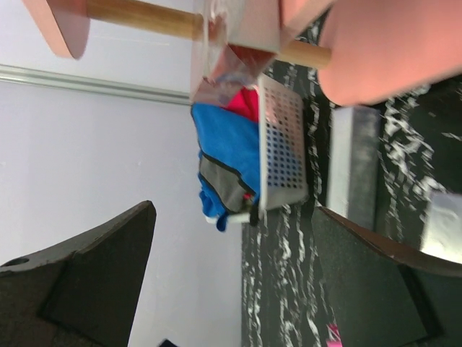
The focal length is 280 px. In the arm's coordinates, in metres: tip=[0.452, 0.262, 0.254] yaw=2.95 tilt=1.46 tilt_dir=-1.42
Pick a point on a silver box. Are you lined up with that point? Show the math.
Silver box: pixel (354, 159)
Where the gripper would land if it went straight down: right of the picture
Gap right in the picture ≈ -0.112 m
Gap up in the picture ≈ 0.100 m
Picture right, in the arm's axes = (cos(yaw), sin(yaw)) = (cos(2.95), sin(2.95)) = (-0.982, 0.190)
Picture up, in the arm's axes = (-sin(yaw), cos(yaw)) = (-0.190, -0.982)
Move = gap right · picture right + gap up · picture up = -0.112 · (-0.982, 0.190) + 0.100 · (-0.190, -0.982) = (0.091, -0.119) m
New position = tip + move = (0.452, 0.262) + (0.091, -0.119) = (0.543, 0.143) m
Length of the move = √(0.091² + (-0.119)²) = 0.150 m
Lined up (within 0.02 m)? 0.150 ≥ 0.02, so no
